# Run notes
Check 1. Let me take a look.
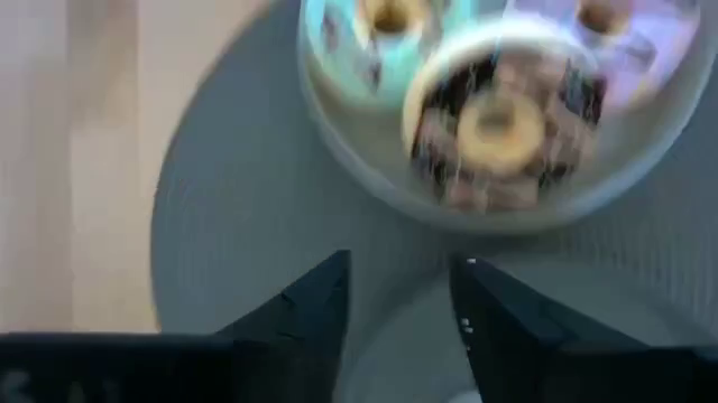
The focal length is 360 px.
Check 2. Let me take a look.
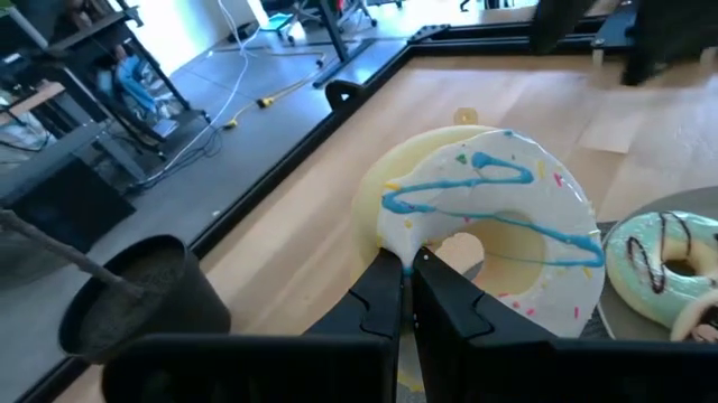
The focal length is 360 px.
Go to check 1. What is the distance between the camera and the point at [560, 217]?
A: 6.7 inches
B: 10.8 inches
A
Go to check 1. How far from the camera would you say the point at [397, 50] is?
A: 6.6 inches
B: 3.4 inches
A
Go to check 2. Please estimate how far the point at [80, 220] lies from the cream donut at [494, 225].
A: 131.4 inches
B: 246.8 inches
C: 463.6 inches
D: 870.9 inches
A
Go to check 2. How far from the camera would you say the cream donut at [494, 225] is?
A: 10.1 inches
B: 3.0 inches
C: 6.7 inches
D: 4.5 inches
D
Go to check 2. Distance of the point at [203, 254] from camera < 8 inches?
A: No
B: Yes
A
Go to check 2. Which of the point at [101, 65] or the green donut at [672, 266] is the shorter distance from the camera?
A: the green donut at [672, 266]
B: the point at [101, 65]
A
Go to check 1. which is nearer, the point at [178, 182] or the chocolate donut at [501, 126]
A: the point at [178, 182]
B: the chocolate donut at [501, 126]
B
